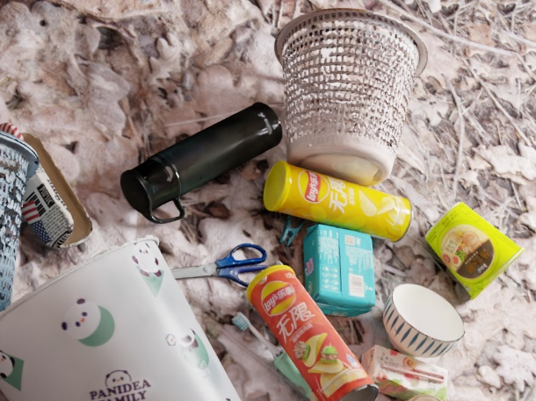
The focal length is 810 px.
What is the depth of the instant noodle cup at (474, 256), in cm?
123.0
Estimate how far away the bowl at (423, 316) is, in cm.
113.5
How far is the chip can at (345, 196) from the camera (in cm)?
115.9
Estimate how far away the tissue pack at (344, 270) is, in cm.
113.5
